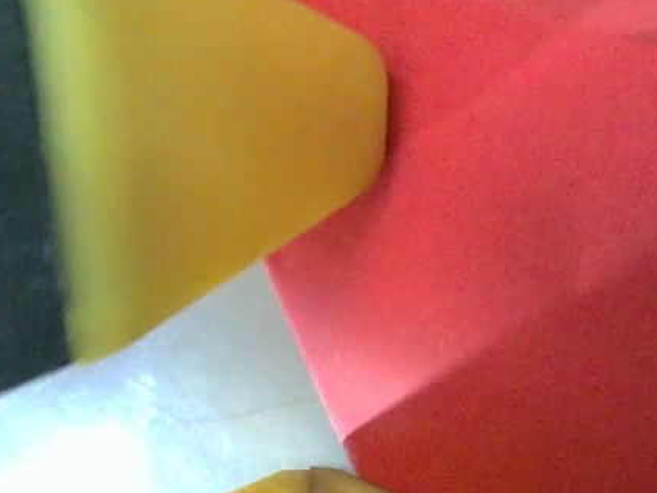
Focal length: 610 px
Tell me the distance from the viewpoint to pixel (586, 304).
It's about 64 mm away.
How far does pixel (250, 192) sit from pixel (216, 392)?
Roughly 58 mm in a straight line.
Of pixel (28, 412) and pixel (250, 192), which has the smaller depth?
I'd say pixel (250, 192).
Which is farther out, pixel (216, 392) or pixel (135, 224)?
The farther one is pixel (216, 392).
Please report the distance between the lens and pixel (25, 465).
I'd estimate 158 mm.
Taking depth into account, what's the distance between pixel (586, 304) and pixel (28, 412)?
Roughly 138 mm.
